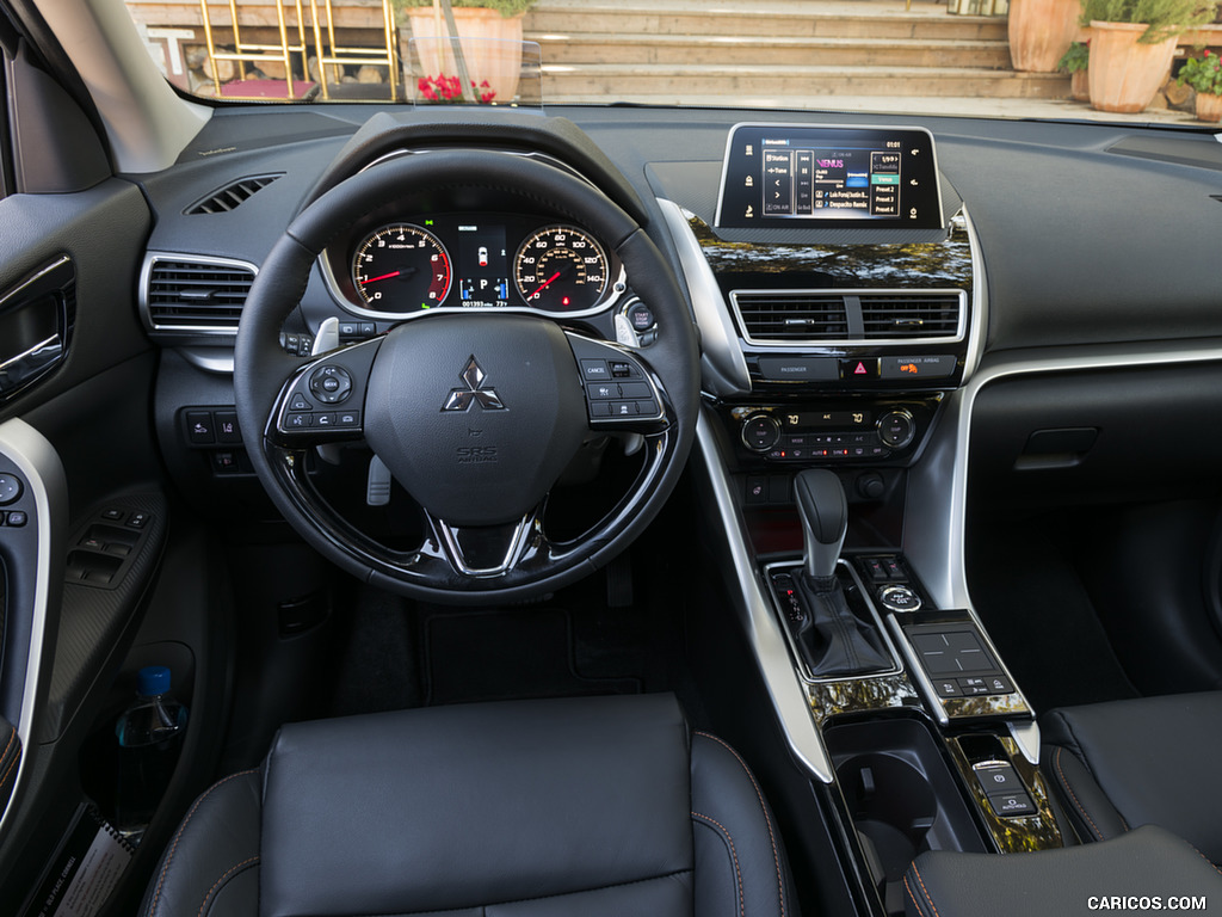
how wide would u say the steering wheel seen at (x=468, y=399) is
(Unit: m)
0.340m.
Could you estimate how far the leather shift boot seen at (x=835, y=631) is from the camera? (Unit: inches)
42.1in.
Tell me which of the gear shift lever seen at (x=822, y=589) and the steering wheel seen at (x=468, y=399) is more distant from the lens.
The gear shift lever.
